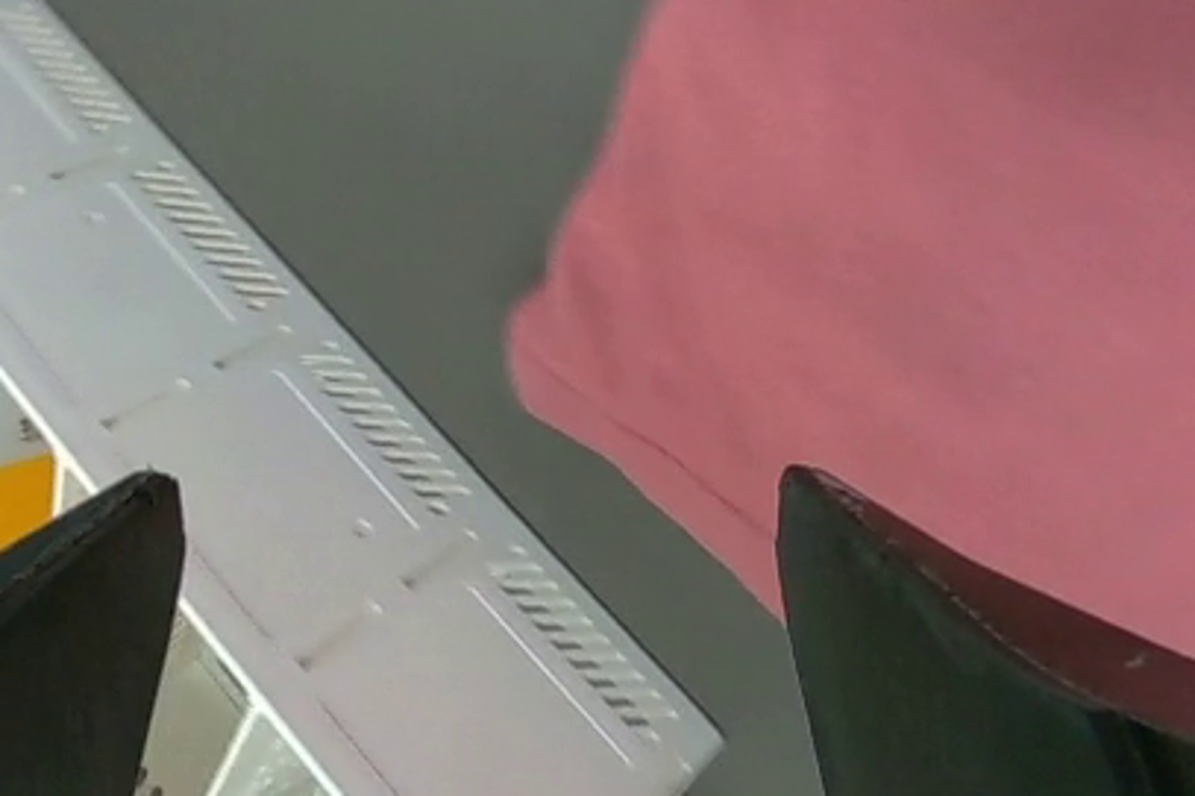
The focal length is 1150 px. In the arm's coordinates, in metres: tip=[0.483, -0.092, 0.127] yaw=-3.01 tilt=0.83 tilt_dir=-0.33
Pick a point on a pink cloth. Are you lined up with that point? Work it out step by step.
Pink cloth: pixel (985, 210)
Where the gripper would land, going straight down: (863, 248)
Error right in the picture ≈ 0.020 m
Error up in the picture ≈ 0.013 m
Picture right, in the arm's axes = (cos(yaw), sin(yaw)) = (cos(-3.01), sin(-3.01)) = (-0.991, -0.131)
Picture up, in the arm's axes = (-sin(yaw), cos(yaw)) = (0.131, -0.991)
Move = error right * picture right + error up * picture up = 0.020 * (-0.991, -0.131) + 0.013 * (0.131, -0.991) = (-0.018, -0.016) m
Target = tip + move = (0.483, -0.092) + (-0.018, -0.016) = (0.465, -0.108) m
Length of the move = sqrt((-0.018)^2 + (-0.016)^2) = 0.024 m
Lined up (within 0.02 m)? 0.024 >= 0.02, so no
